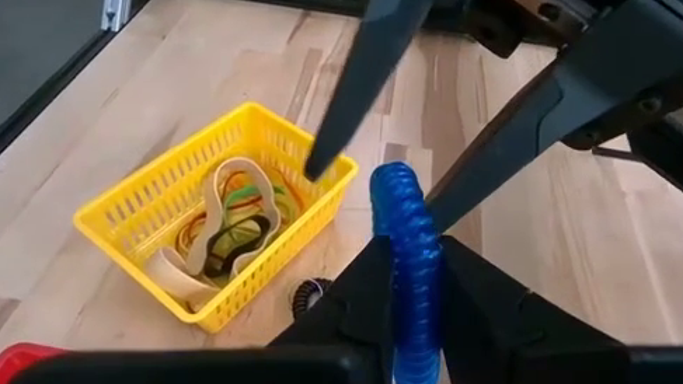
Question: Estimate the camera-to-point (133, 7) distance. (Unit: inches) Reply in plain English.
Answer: Somewhere near 21.5 inches.

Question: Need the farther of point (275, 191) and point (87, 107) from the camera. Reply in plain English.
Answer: Point (87, 107) lies farther out.

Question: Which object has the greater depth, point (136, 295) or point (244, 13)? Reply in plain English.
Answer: Point (244, 13).

